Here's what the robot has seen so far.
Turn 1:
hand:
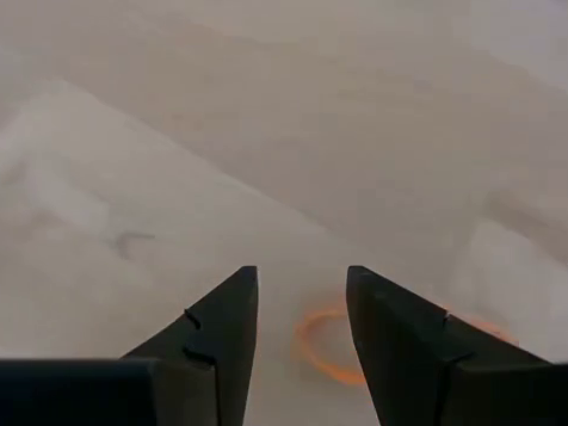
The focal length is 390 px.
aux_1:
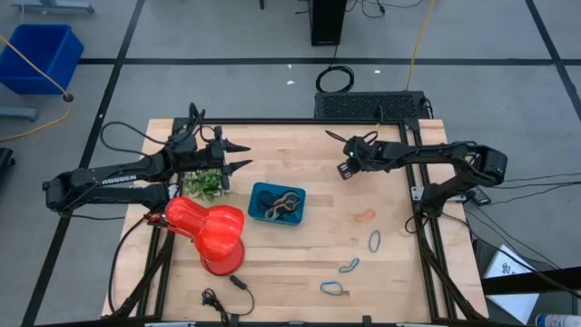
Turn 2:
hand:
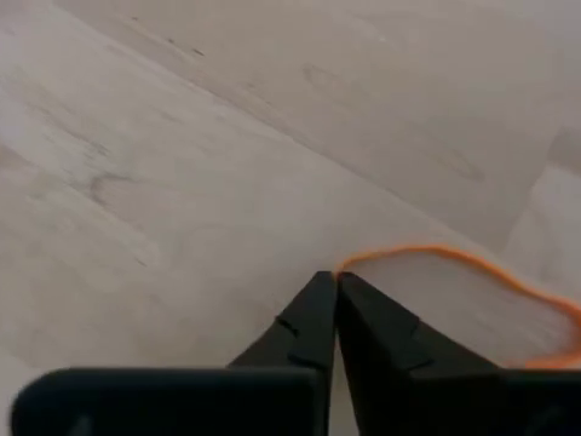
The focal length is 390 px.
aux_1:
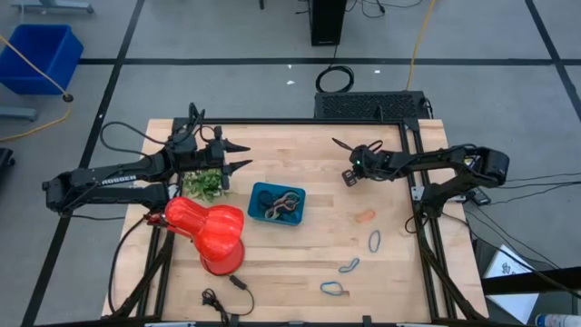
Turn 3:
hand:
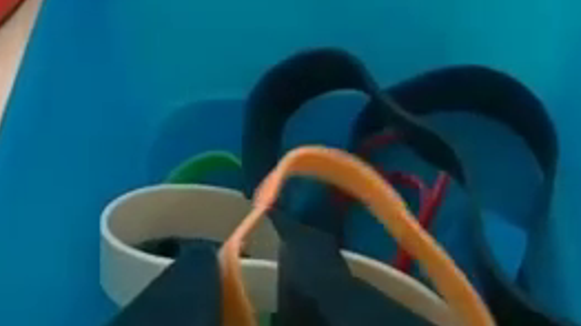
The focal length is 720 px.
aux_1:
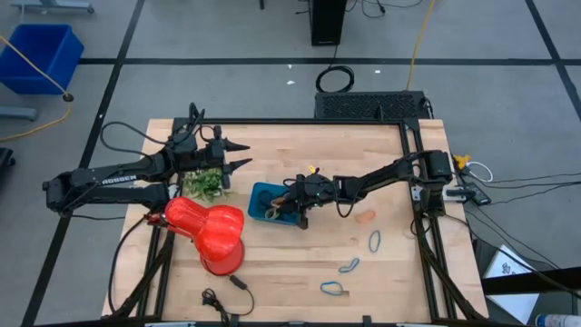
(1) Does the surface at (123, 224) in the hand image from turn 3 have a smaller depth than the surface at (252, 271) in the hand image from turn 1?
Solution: no
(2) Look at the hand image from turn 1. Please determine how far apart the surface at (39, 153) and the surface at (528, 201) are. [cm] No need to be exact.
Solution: approx. 19 centimetres
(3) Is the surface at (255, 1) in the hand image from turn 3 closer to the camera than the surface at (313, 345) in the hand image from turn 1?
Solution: no
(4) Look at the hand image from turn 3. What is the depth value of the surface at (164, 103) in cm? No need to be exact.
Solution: approx. 22 centimetres
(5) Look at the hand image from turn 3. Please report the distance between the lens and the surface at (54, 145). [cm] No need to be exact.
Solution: approx. 15 centimetres
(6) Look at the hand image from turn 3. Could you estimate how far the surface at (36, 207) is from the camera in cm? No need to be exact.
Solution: approx. 14 centimetres
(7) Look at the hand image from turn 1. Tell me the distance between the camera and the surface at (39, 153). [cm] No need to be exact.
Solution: approx. 14 centimetres
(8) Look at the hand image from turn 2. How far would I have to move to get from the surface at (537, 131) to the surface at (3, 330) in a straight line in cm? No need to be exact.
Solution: approx. 16 centimetres
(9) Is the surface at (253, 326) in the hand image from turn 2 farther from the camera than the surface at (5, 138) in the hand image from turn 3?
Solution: no
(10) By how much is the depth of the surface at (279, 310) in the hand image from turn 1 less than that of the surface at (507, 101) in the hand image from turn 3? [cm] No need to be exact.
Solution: 6 centimetres
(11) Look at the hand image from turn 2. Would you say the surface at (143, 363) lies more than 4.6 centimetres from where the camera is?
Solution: yes
